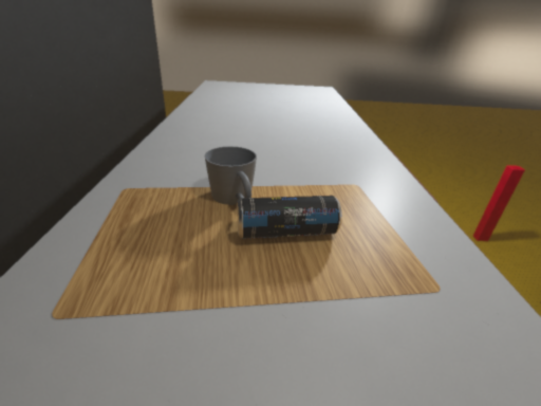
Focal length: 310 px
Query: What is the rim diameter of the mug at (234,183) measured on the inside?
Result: 8 cm
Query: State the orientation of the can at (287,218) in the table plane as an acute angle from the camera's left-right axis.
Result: 9 degrees
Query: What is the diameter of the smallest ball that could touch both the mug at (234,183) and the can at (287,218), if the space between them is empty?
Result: 1 cm
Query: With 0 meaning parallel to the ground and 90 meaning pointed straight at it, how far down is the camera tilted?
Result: 31 degrees
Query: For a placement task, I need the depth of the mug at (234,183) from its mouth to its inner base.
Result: 7 cm
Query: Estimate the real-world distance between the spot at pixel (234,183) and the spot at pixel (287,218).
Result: 11 cm
